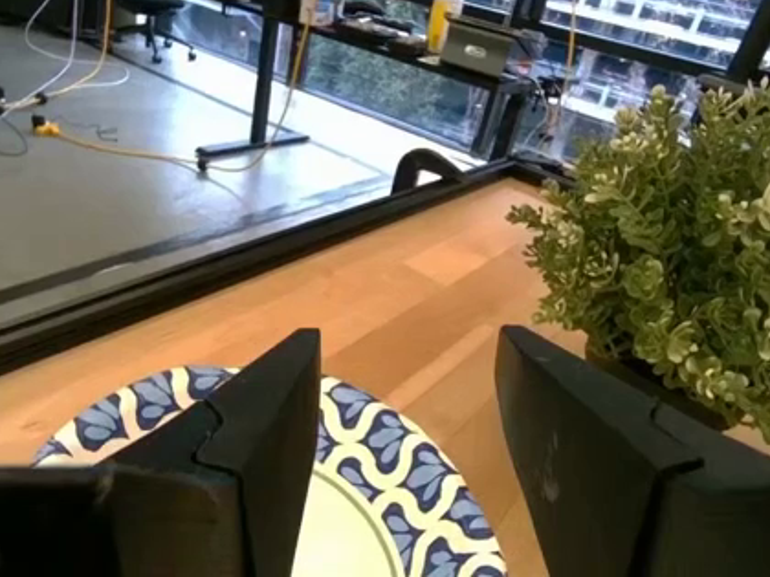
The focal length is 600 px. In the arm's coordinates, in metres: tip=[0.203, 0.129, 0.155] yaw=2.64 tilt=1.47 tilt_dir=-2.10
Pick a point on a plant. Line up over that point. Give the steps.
Plant: at (732, 255)
Spot straight below the gripper: below the picture
Error right in the picture ≈ 0.146 m
Error up in the picture ≈ 0.123 m
Picture right, in the arm's axes = (cos(yaw), sin(yaw)) = (cos(2.64), sin(2.64)) = (-0.877, 0.481)
Picture up, in the arm's axes = (-sin(yaw), cos(yaw)) = (-0.481, -0.877)
Move = error right · picture right + error up · picture up = 0.146 · (-0.877, 0.481) + 0.123 · (-0.481, -0.877) = (-0.187, -0.038) m
Goal = tip + move = (0.203, 0.129) + (-0.187, -0.038) = (0.016, 0.091) m
Length of the move = √((-0.187)² + (-0.038)²) = 0.191 m
Lined up before the move (within 0.02 m)? 0.191 ≥ 0.02, so no
